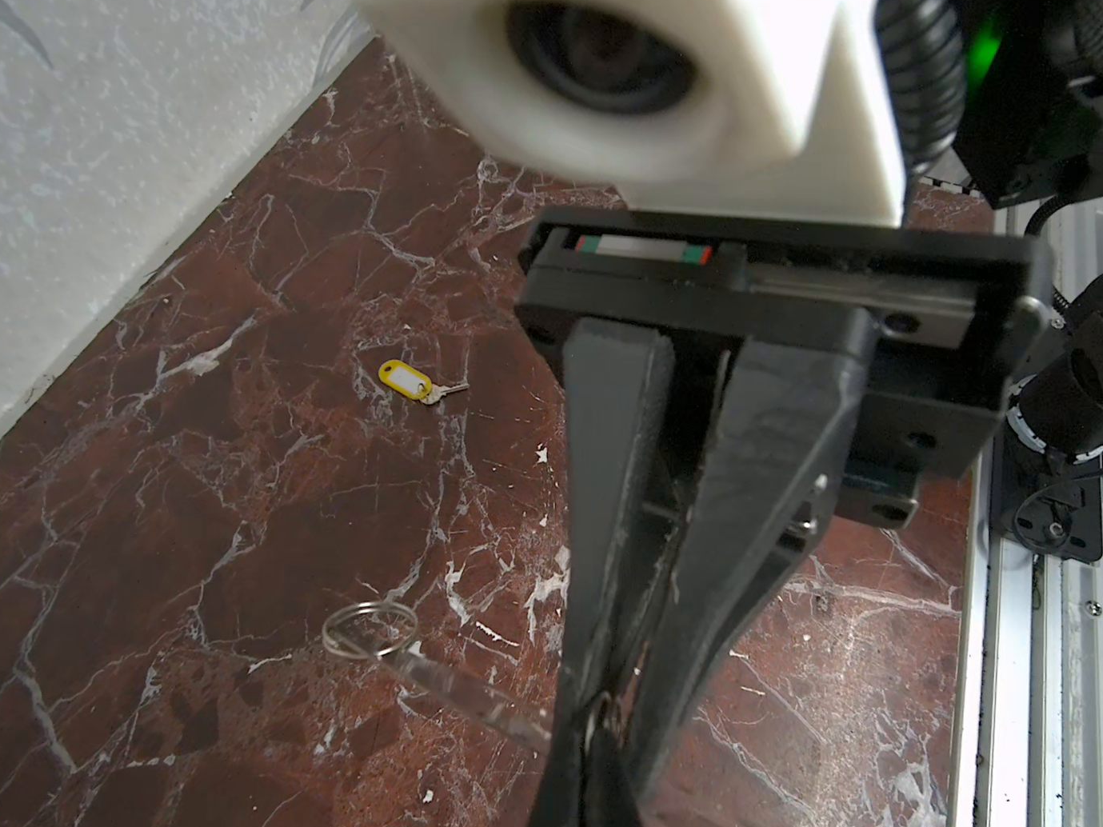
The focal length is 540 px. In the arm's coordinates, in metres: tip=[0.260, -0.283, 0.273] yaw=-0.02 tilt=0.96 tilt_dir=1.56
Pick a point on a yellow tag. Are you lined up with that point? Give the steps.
Yellow tag: pixel (396, 373)
Going straight down, the gripper lands at: (590, 767)
Gap right in the image ≈ -0.156 m
Gap up in the image ≈ 0.265 m
Image right, in the arm's axes = (cos(yaw), sin(yaw)) = (cos(-0.02), sin(-0.02)) = (1.000, -0.020)
Image up, in the arm's axes = (-sin(yaw), cos(yaw)) = (0.020, 1.000)
Move = gap right × image right + gap up × image up = -0.156 × (1.000, -0.020) + 0.265 × (0.020, 1.000) = (-0.151, 0.268) m
Target = tip + move = (0.260, -0.283) + (-0.151, 0.268) = (0.109, -0.015) m
Distance to move = √((-0.151)² + 0.268²) = 0.308 m
Lined up (within 0.02 m)? 0.308 ≥ 0.02, so no
